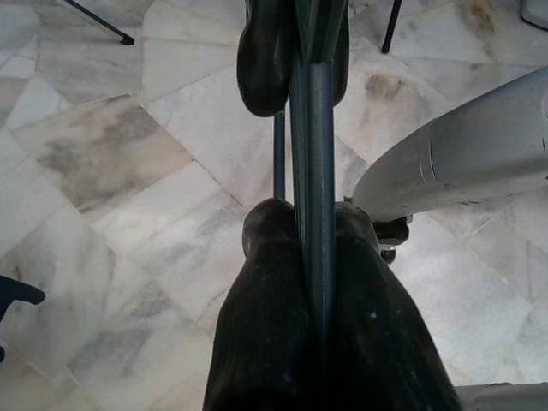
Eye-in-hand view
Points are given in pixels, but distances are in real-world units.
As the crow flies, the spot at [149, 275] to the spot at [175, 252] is 8 cm.
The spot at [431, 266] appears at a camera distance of 85 cm.
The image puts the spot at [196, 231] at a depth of 87 cm.
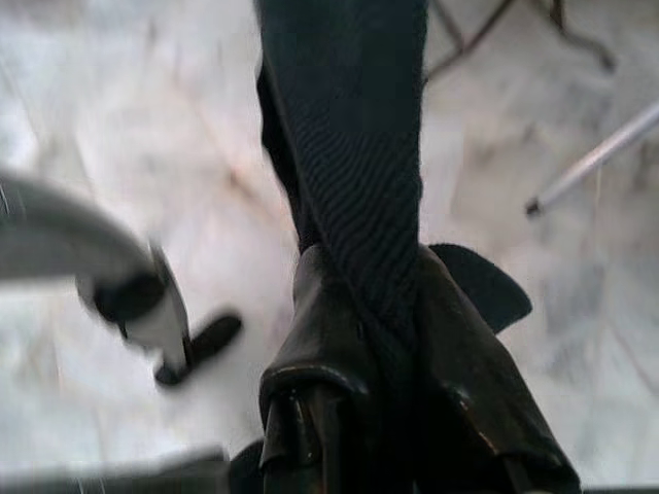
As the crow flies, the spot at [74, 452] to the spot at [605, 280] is 106 cm.
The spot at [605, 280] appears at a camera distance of 84 cm.
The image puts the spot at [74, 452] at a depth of 73 cm.
